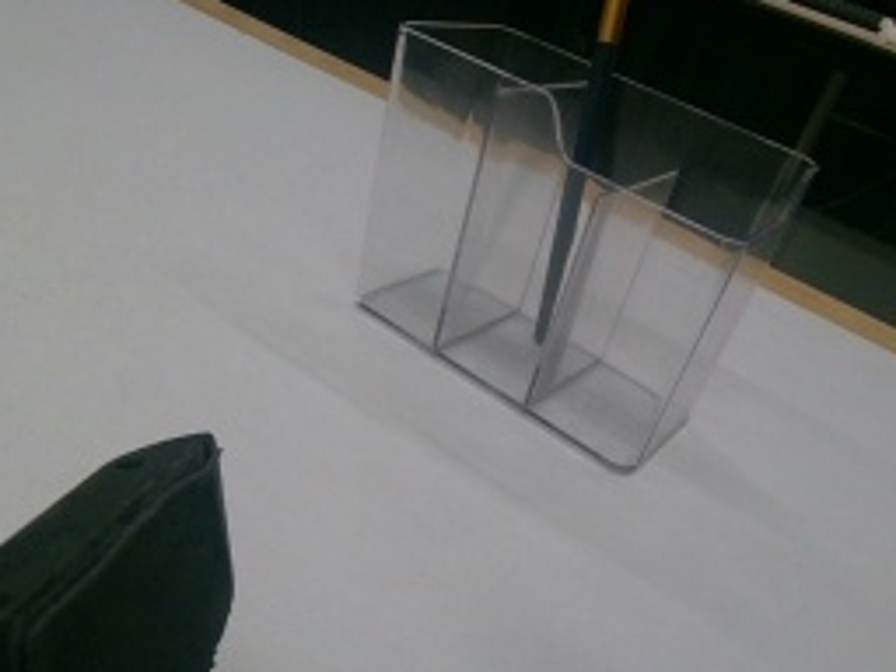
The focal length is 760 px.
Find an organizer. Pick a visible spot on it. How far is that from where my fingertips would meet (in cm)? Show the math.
Where the fingertips would meet: pixel (566, 457), depth: about 11.2 cm
Organizer: pixel (596, 348), depth: about 23.9 cm
Ahead = object depth - fingertip depth = 23.9 - 11.2 = 12.7 cm
Right of the fingertips: about 2.0 cm
Down from the fingertips: about -2.7 cm
Distance = sqrt(ahead^2 + right^2 + down^2) = sqrt(12.7^2 + 2.0^2 + (-2.7)^2) = 13.1 cm
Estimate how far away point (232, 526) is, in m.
0.194
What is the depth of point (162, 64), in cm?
45.2
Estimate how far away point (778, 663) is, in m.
0.207
